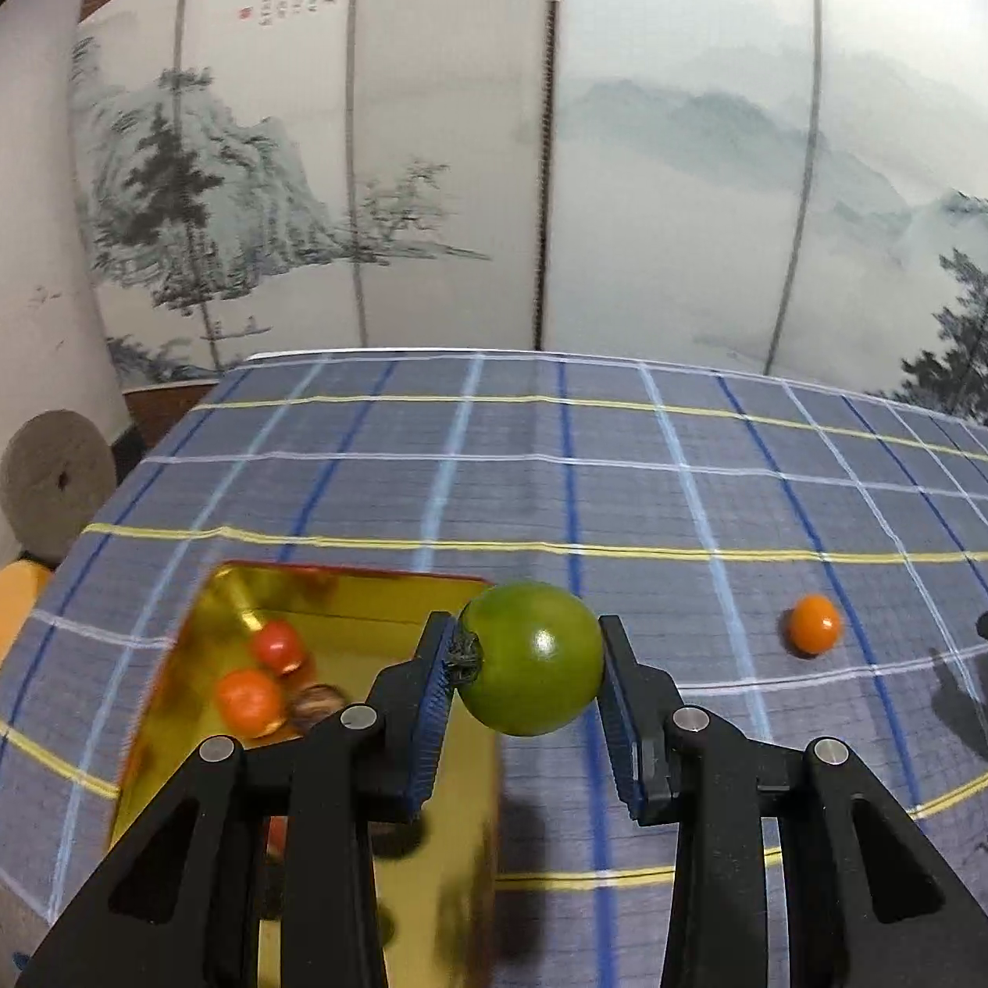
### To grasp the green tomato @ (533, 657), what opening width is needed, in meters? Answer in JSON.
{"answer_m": 0.027}

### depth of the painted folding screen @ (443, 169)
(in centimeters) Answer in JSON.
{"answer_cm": 79.2}

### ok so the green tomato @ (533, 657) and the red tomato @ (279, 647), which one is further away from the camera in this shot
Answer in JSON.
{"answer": "red tomato"}

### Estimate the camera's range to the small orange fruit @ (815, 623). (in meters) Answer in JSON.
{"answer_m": 0.258}

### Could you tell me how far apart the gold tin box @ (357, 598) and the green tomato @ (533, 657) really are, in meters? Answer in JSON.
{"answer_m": 0.203}

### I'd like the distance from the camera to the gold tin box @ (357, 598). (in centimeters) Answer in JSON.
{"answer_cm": 26.9}

